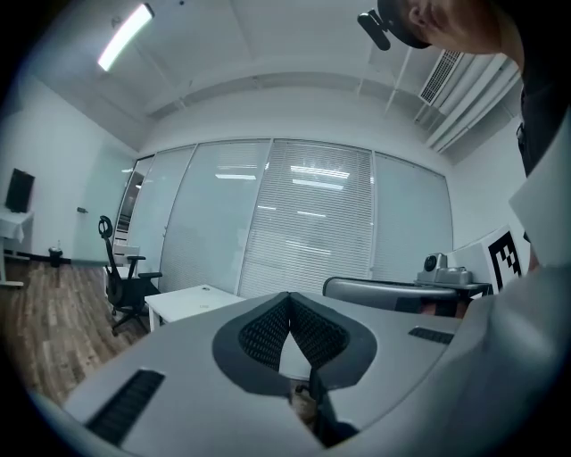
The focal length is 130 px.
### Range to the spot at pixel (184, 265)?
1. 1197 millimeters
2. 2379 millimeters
1

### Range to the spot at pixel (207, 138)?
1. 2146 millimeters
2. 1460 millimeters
2

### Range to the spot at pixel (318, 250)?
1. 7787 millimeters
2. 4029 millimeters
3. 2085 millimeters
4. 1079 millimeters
4

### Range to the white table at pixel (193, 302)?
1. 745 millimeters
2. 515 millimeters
1

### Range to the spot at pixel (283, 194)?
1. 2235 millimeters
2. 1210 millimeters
2

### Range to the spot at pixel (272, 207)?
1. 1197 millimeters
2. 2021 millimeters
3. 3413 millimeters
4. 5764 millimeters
1

